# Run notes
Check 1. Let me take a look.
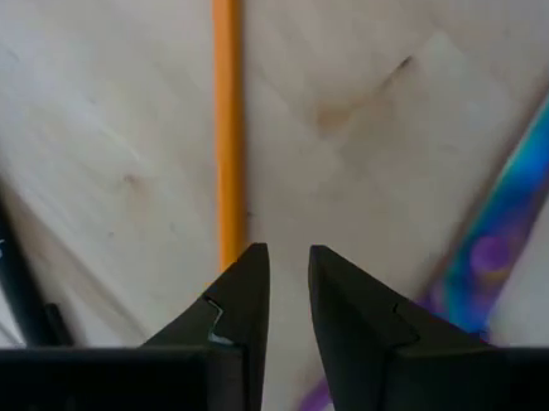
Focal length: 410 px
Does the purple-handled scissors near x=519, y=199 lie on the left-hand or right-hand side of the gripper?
Right.
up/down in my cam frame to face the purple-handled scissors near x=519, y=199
Up.
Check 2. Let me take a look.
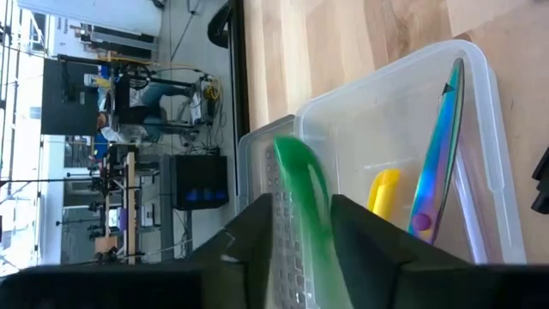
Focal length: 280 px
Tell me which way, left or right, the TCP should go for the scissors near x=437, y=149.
Right.
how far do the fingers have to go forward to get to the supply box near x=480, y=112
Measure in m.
0.040 m.
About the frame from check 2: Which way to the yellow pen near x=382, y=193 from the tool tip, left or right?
Right.
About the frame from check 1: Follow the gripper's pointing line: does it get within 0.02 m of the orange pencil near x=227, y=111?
Nope.
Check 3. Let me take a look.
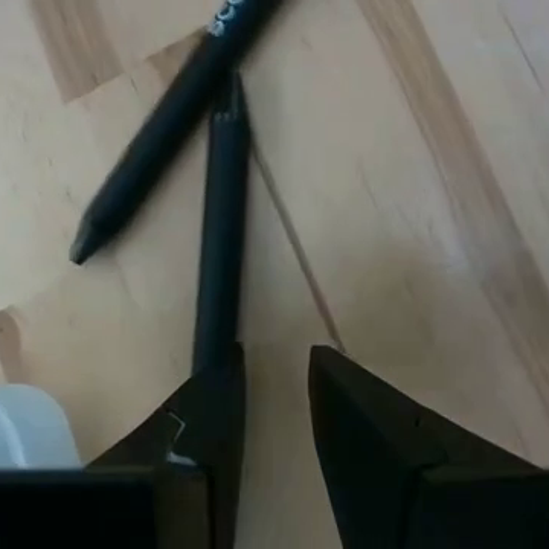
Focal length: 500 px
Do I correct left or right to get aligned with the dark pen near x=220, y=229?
Left.
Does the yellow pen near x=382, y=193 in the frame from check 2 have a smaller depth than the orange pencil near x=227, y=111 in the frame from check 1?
Nope.
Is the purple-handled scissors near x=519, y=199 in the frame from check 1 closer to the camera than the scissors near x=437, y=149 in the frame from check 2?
Yep.
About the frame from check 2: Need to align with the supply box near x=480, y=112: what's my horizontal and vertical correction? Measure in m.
0.091 m right, then 0.029 m up.
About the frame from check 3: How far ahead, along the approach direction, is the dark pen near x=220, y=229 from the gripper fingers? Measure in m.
0.015 m.
